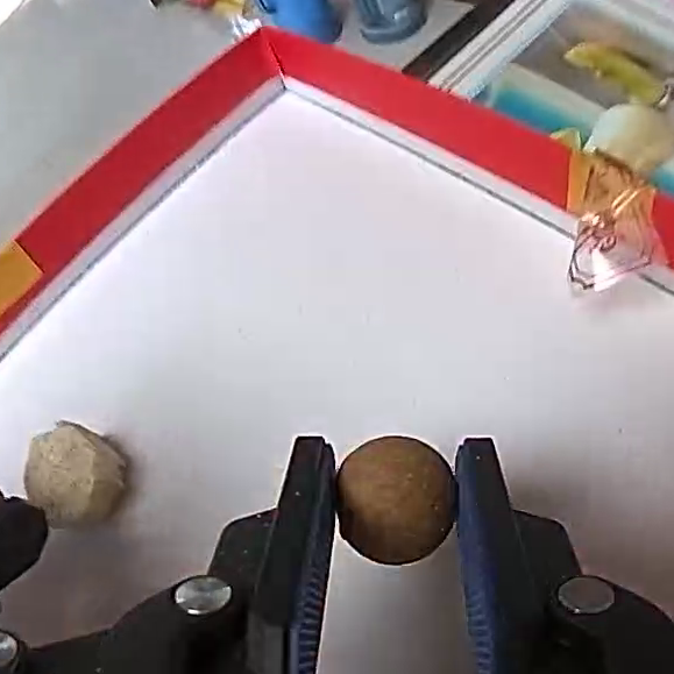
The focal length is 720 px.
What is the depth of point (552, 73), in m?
0.235
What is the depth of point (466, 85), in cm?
23.9
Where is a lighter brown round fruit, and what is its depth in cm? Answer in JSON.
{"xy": [397, 499], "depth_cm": 10.7}
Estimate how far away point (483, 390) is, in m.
0.171
